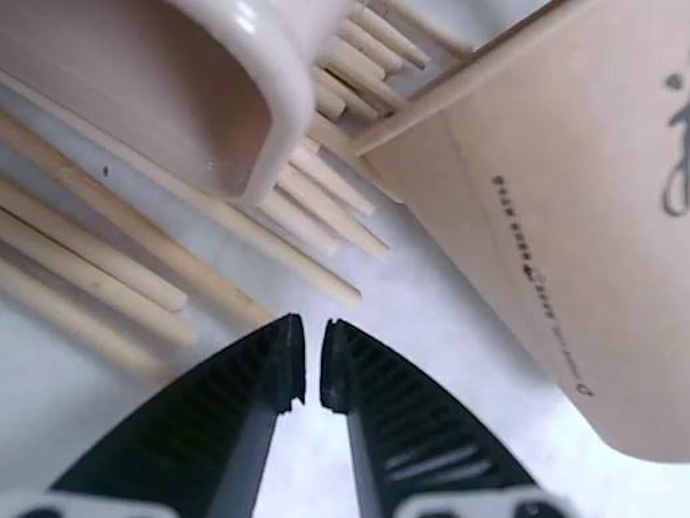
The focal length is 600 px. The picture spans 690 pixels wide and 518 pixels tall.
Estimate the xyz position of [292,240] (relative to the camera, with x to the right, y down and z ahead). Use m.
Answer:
(-0.013, -0.005, 0.148)

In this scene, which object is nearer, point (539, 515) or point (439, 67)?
point (539, 515)

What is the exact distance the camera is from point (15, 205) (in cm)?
13.1

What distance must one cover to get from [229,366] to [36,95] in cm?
7.9

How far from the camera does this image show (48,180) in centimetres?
13.5

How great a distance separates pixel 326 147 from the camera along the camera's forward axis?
14.8 centimetres

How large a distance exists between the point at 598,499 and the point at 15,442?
0.464 feet

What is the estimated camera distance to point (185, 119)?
0.453 feet

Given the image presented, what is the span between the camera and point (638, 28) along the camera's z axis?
10.3 centimetres

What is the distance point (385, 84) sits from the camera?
150 millimetres

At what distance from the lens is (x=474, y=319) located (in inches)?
6.24

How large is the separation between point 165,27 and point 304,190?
0.164ft

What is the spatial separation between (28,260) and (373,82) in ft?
0.297

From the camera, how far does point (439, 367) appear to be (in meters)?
0.155

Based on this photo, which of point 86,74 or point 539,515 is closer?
point 539,515

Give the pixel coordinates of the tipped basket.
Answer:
(198, 35)

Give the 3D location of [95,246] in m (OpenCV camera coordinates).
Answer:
(-0.056, -0.003, 0.134)
